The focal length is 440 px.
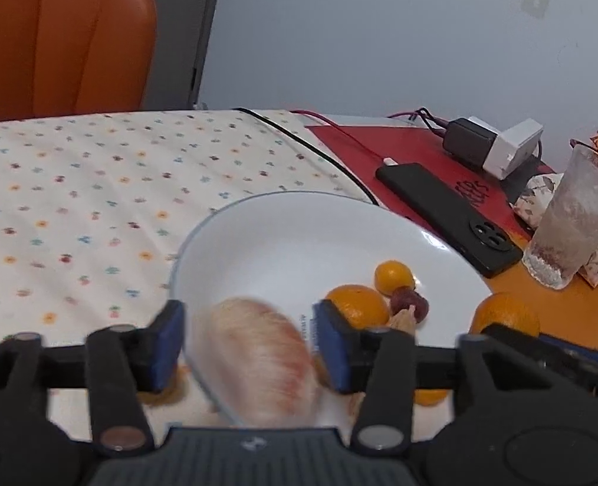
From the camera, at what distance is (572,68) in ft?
2.056

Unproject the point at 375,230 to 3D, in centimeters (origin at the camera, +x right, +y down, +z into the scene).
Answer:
(5.5, -0.8, 31.5)

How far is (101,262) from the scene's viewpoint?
0.843ft

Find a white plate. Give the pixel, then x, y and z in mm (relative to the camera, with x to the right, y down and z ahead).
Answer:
(292,236), at (-4, -4, 298)

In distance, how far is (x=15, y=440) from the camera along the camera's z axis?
0.052 metres

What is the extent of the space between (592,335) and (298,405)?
0.324 metres

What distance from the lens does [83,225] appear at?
0.905 ft

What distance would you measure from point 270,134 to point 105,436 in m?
0.418

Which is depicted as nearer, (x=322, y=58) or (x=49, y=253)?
(x=49, y=253)

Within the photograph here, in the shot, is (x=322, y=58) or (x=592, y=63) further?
(x=322, y=58)

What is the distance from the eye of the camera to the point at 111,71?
72.4cm

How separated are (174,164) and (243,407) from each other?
0.778 ft

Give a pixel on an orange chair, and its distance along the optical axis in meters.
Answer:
[37,30], 0.671 meters

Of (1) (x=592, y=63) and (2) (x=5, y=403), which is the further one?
(1) (x=592, y=63)

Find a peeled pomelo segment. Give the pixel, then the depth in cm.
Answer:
(260,357), 21.0 cm

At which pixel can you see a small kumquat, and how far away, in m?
[395, 275], 0.288 m

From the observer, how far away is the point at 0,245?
0.770ft

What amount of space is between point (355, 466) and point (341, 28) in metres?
1.213

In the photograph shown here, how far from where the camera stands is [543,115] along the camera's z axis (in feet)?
2.308

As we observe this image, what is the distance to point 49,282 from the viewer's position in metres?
0.230

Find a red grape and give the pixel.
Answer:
(407,302)

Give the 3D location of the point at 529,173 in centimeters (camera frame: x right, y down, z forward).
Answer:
(36.6, -10.0, 61.6)
